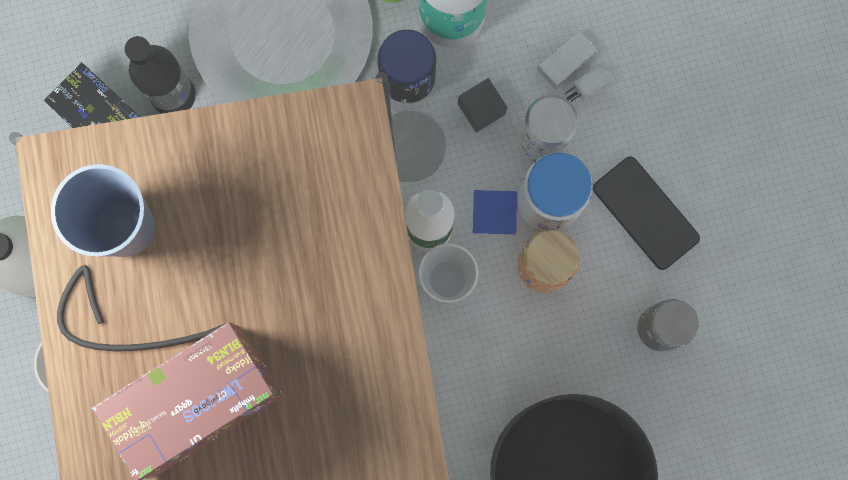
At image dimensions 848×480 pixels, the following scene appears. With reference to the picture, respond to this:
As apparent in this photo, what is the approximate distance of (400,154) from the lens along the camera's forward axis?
5.898ft

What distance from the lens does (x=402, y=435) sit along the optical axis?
3.681ft

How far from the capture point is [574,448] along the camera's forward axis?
1.750 m

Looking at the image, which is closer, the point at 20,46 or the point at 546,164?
the point at 546,164

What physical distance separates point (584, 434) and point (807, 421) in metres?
0.290

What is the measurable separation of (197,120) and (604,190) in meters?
0.766

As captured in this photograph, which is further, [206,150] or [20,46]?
[20,46]

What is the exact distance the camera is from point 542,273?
5.493ft

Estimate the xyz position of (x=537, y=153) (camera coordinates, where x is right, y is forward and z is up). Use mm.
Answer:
(145, 1740, 111)

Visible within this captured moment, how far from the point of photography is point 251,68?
1.812 m

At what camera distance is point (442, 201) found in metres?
1.560

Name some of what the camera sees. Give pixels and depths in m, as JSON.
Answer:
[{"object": "can", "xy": [548, 127], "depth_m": 1.682}, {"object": "jar", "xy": [408, 65], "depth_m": 1.705}]

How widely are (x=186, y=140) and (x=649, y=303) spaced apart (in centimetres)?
81.6

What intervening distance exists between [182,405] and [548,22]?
0.950 meters

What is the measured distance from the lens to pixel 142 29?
1.823m

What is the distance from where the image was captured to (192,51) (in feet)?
5.894

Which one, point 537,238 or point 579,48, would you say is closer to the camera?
point 537,238

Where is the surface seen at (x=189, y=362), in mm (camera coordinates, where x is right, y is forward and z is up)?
(-182, 1054, -95)
